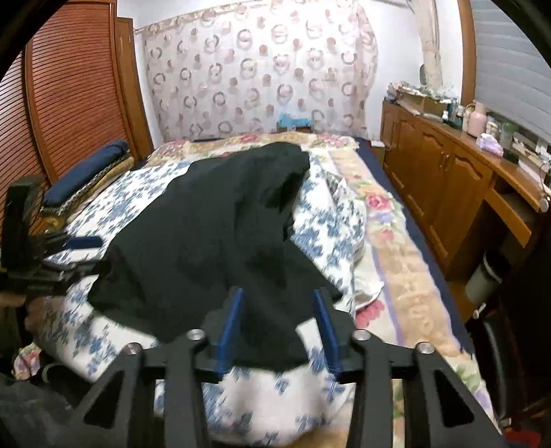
1. I'd like the distance from the camera to the surface at (x=197, y=54). (Unit: inches) Digits only.
62.3
2. How far back from the lens is the surface at (x=263, y=368) (inches)? Digits only.
6.4
3. Between the surface at (x=396, y=287) and the surface at (x=267, y=224), which is further from where the shot was taken?
surface at (x=396, y=287)
4. Tell me if the surface at (x=287, y=281) is farther away than the surface at (x=395, y=201).
No
5. Depth of the surface at (x=212, y=112) from the viewer (inches)? Digits only.
77.9
